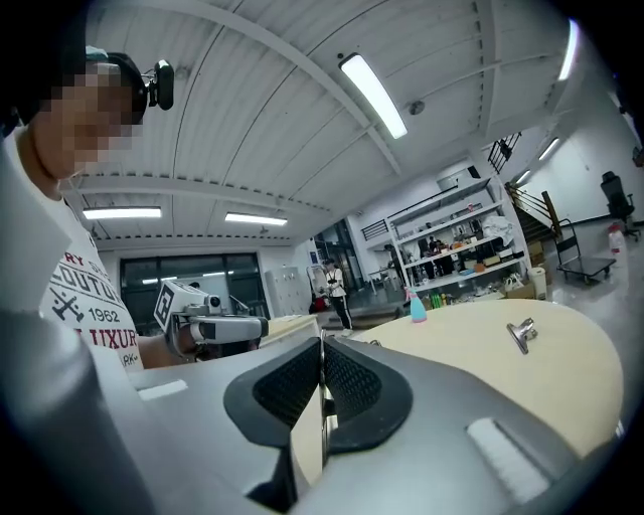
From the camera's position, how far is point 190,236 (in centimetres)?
257.8

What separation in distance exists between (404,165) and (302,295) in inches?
142.46

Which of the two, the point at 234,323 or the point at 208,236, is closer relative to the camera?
the point at 234,323

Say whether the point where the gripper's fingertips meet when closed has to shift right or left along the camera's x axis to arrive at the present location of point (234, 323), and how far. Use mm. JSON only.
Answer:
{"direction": "left", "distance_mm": 92}

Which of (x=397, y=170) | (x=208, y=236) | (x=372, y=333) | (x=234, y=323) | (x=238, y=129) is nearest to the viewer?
(x=234, y=323)

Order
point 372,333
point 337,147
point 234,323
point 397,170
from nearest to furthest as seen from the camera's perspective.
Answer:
point 234,323, point 372,333, point 337,147, point 397,170

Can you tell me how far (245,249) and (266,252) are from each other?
21.76 inches

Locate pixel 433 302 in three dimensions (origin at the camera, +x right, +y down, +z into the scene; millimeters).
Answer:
(1658, 667, 1957)

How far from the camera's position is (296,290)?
12.154ft

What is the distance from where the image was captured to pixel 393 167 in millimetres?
2119

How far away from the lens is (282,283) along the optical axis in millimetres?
3478

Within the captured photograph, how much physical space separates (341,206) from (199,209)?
2717 mm

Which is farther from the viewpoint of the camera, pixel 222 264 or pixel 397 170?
pixel 222 264

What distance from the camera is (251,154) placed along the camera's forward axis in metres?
1.475

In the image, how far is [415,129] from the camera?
155.2 cm

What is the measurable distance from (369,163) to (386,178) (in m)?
0.601

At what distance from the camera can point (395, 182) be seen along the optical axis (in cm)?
250.9

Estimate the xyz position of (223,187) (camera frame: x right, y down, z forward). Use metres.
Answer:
(-1.352, -0.963, 1.758)

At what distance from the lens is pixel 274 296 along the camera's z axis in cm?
337.4

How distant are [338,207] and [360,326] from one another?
2522 mm

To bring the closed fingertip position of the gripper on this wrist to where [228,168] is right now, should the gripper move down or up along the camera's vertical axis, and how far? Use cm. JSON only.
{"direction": "up", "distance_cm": 115.5}

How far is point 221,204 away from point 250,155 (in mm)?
1068

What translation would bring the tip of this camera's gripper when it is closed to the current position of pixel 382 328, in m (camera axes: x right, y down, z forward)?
(0.341, 0.340, 0.668)

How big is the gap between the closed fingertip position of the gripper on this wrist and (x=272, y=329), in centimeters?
156.9

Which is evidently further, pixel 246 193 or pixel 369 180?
pixel 369 180

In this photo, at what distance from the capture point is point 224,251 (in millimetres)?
3272

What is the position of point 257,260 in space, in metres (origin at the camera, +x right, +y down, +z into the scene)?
(-1.766, 0.054, 3.892)
